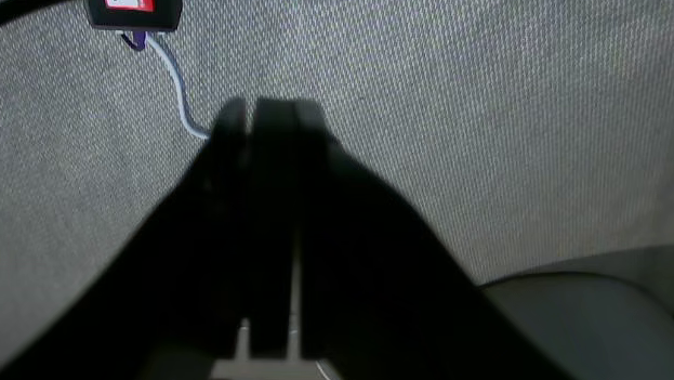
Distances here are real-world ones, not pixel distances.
| distance from pixel (22, 51) to pixel (422, 82) | 33 cm. |
| 3D dist pixel (423, 39) to pixel (333, 18) | 8 cm. |
| viewer distance to pixel (423, 39) | 50 cm. |
| farther item, pixel (308, 12) vs pixel (77, 206) | Pixel (77, 206). |
| pixel (22, 51) observed depth | 44 cm. |
| pixel (333, 18) distance from lens | 48 cm. |
